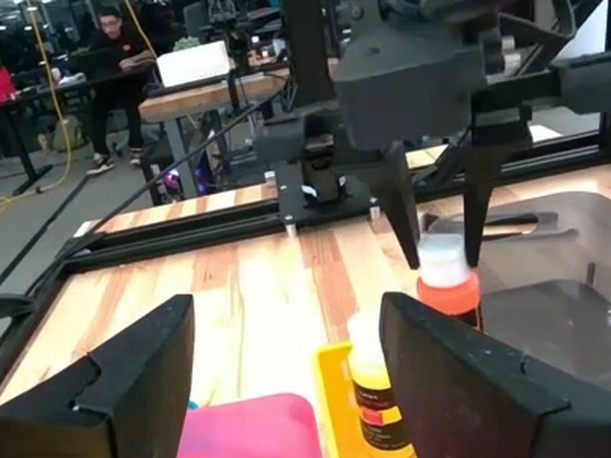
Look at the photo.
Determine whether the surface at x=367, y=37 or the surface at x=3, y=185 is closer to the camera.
surface at x=367, y=37

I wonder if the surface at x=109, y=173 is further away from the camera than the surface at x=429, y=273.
Yes

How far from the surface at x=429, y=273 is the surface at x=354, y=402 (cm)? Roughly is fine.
11

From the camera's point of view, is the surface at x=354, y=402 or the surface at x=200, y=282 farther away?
surface at x=200, y=282

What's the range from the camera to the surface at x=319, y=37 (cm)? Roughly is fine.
52

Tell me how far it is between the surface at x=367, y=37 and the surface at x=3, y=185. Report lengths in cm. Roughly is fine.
484

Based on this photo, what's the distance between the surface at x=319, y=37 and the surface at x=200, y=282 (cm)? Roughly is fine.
30

